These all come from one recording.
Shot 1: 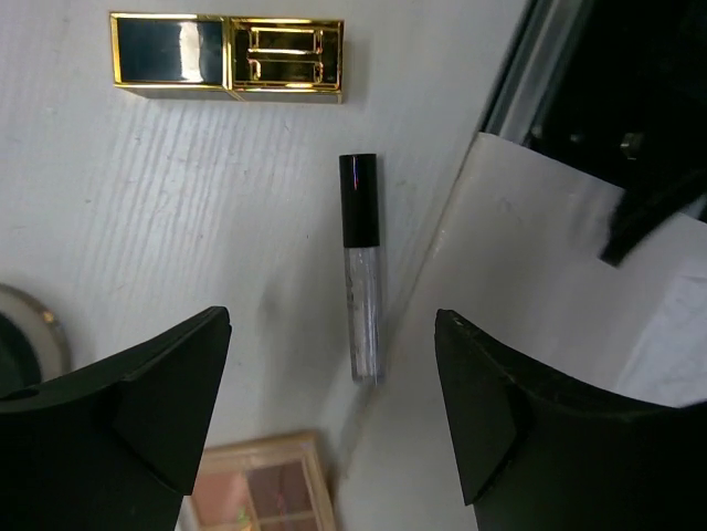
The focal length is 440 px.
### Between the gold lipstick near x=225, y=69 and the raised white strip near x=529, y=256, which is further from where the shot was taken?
The raised white strip.

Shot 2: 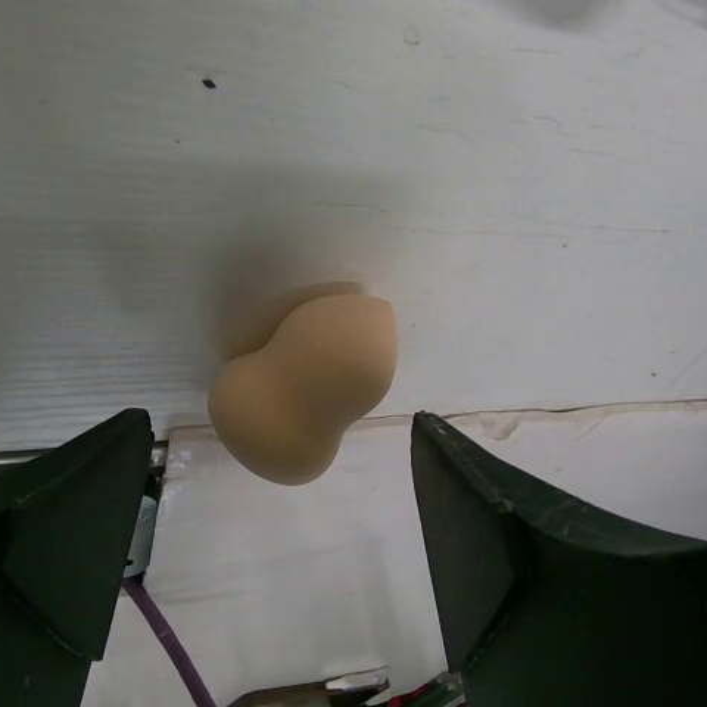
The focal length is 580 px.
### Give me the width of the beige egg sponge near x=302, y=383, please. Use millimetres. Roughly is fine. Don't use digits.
Fifty-five millimetres.

